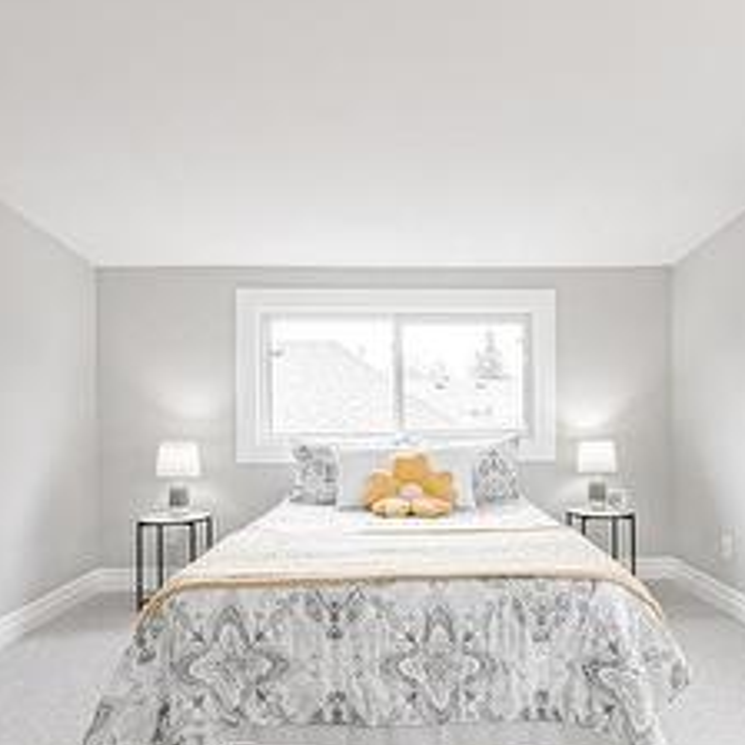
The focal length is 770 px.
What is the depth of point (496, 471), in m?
4.172
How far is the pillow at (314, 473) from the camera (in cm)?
416.0
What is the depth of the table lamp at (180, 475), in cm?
428.1
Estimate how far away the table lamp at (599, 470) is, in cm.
438.7
